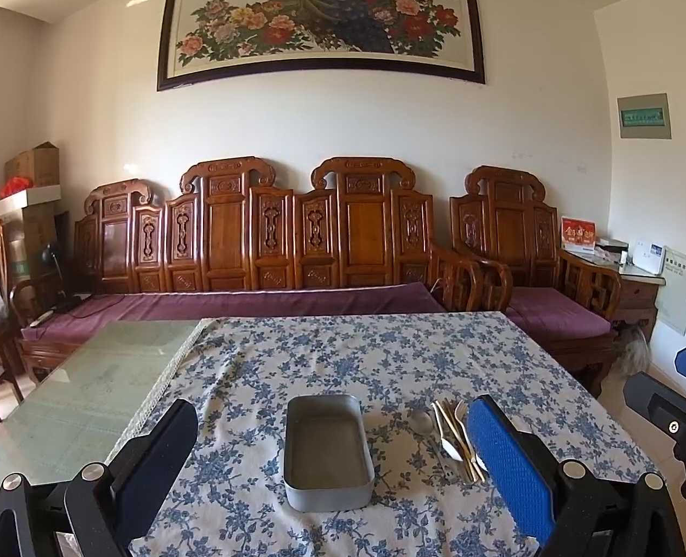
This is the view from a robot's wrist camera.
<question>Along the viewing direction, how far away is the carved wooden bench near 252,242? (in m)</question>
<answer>1.63m</answer>
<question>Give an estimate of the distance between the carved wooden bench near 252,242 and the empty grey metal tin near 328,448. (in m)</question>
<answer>1.30m</answer>
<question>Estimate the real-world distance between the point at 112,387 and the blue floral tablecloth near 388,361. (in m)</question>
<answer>0.66m</answer>
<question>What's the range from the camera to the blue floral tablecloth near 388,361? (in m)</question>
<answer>0.76m</answer>
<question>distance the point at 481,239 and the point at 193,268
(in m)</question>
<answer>1.52m</answer>
